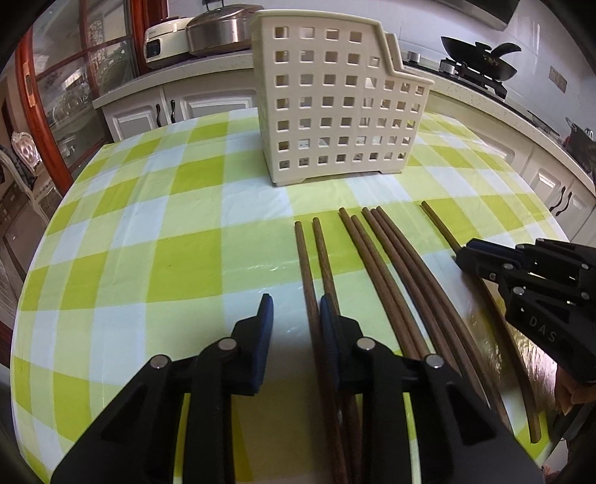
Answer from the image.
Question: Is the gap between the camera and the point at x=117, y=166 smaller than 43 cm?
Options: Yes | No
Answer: Yes

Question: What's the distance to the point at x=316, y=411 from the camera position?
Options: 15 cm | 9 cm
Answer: 9 cm

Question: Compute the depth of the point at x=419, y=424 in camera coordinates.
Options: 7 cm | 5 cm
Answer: 5 cm

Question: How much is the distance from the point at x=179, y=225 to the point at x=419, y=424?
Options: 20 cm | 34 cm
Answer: 20 cm

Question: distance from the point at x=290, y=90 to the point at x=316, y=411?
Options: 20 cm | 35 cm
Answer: 20 cm

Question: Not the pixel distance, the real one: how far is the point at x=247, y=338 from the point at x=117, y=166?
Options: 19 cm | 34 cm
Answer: 34 cm

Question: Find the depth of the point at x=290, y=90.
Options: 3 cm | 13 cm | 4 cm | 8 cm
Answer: 13 cm

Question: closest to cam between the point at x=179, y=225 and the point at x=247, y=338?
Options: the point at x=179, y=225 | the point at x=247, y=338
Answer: the point at x=247, y=338

